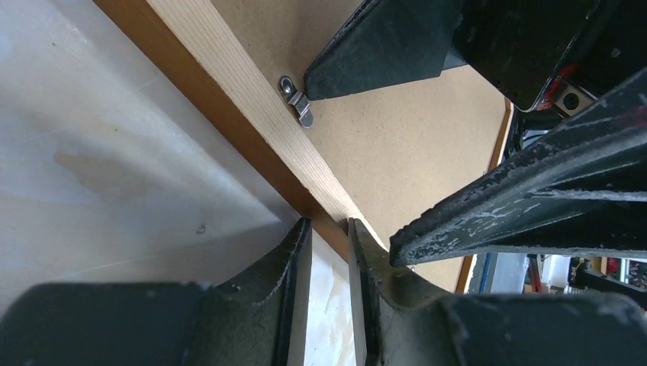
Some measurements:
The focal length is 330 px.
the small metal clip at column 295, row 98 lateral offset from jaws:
Left 13 mm
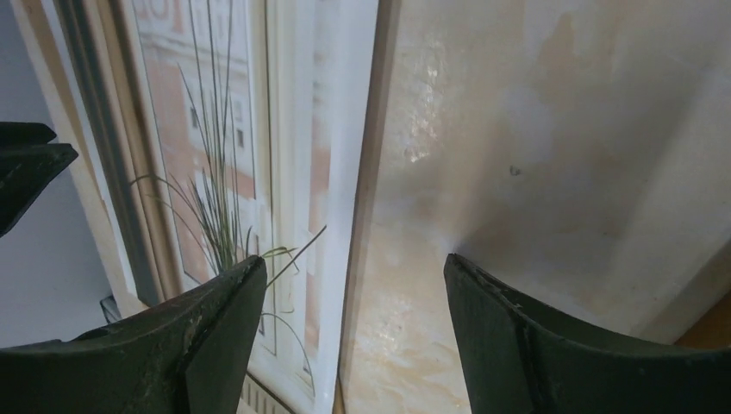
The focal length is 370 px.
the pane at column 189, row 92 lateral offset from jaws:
Left 94 mm
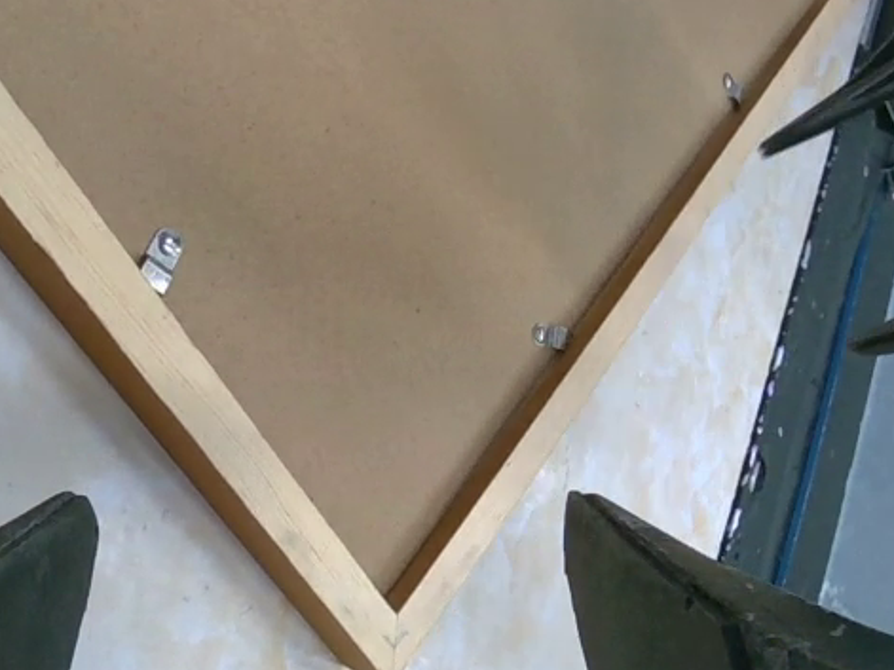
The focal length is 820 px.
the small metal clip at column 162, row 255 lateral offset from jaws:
Left 40 mm
